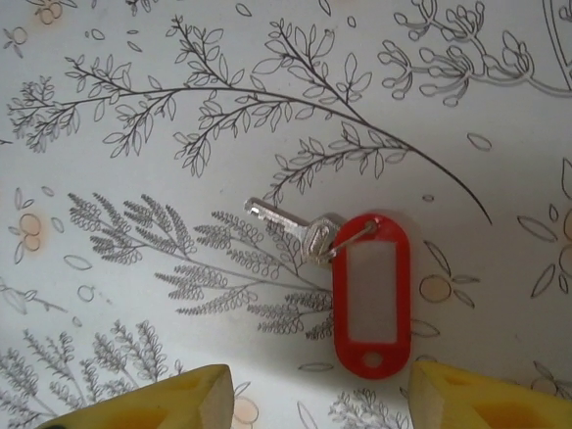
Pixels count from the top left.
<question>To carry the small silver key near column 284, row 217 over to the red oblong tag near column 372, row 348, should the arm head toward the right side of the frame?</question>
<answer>Yes</answer>
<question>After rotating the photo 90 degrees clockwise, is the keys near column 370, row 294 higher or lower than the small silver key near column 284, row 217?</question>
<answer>Lower</answer>
